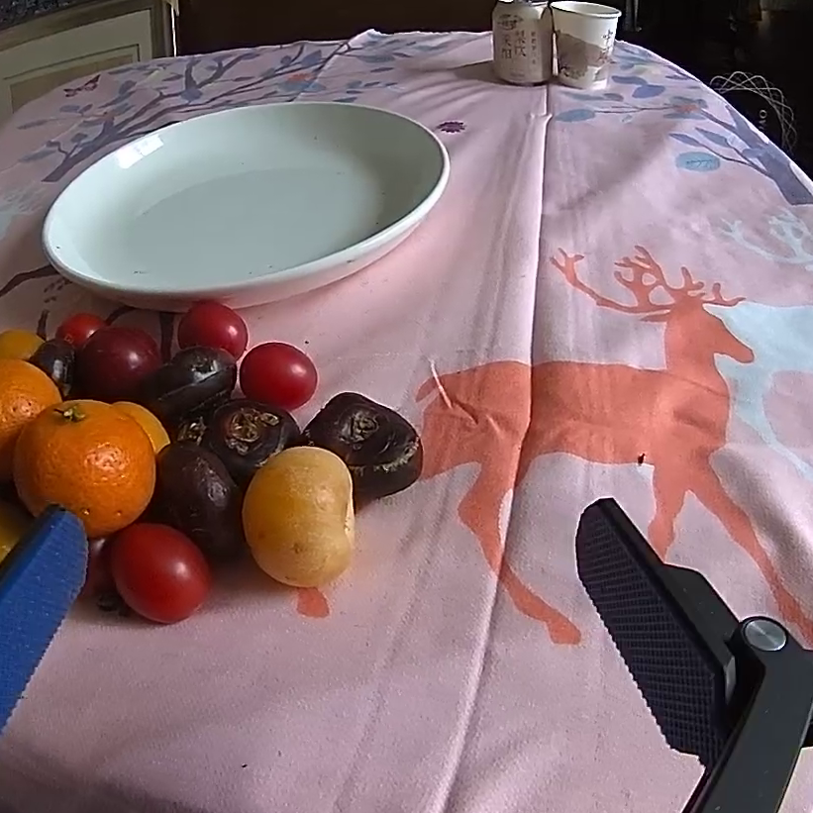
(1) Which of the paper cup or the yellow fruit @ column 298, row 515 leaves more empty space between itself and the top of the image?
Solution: the yellow fruit
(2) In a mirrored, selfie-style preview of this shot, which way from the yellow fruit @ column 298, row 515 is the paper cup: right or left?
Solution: left
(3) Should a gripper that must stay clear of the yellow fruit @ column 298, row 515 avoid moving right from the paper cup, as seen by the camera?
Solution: no
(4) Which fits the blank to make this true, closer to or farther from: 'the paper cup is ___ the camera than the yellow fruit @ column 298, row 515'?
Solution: farther from
